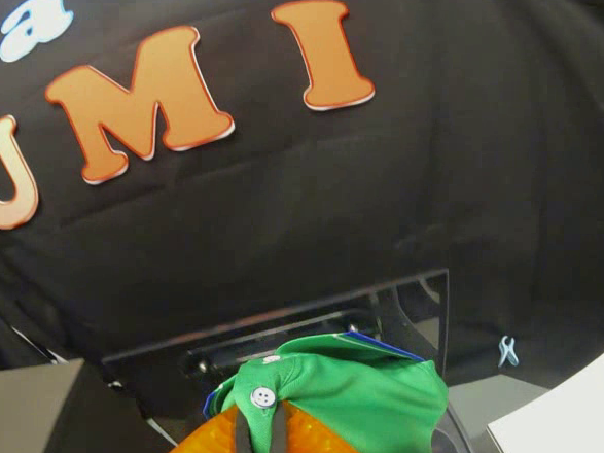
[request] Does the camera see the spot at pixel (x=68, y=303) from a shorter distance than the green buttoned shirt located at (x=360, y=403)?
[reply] no
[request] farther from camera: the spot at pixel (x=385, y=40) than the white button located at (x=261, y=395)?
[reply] yes
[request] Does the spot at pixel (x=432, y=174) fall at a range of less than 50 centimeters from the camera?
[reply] no
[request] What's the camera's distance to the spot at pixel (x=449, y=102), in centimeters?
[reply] 71.4 centimeters
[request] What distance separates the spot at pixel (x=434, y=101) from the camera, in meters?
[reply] 0.713 meters
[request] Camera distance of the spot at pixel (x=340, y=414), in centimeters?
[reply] 12.9 centimeters
